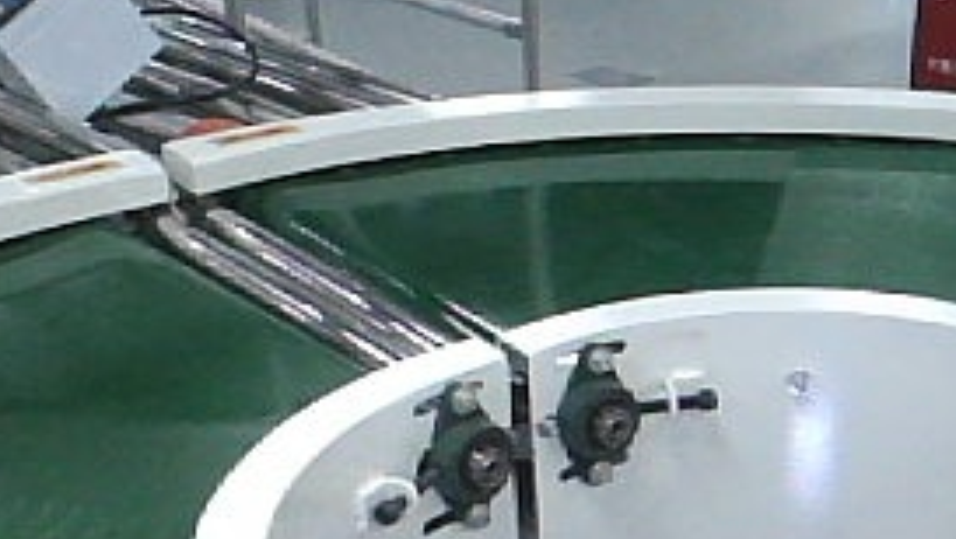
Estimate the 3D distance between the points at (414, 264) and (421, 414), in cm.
34.9
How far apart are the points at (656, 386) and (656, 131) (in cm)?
56.5
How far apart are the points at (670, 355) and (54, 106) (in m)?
1.048
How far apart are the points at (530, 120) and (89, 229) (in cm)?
42.9
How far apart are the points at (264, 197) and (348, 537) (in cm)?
61.6
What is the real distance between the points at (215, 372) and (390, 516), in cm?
22.1
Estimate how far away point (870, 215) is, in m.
1.529
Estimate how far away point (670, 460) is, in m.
1.282
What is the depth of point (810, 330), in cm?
125.3
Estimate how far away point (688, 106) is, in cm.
173.5
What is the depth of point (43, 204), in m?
1.480
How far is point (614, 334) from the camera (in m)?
1.228
